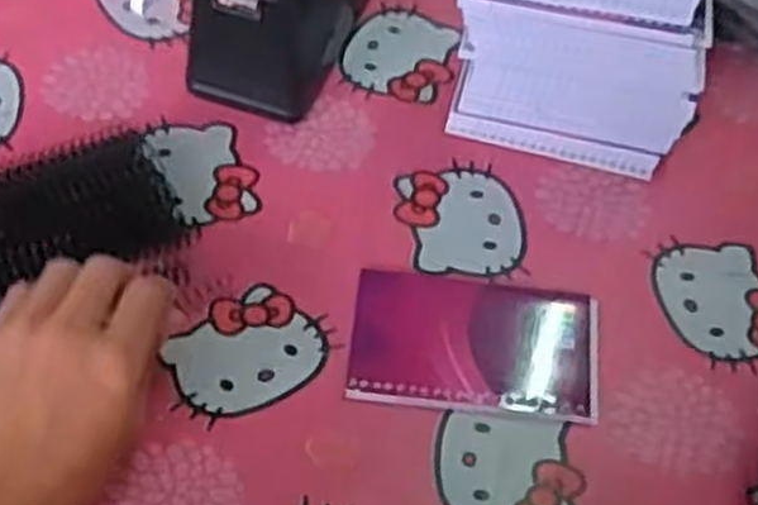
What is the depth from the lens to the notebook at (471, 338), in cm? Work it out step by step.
Edge pixels: (350, 334), (597, 362)
Actual span across the view ≈ 13.3 cm
Span in pixels = √((597 − 350)² + (362 − 334)²) = 249 px
Focal length ≈ 1000 px
Depth = focal length × actual span ÷ span in pixels = 1000 × 13.3 ÷ 249 = 53.4 cm
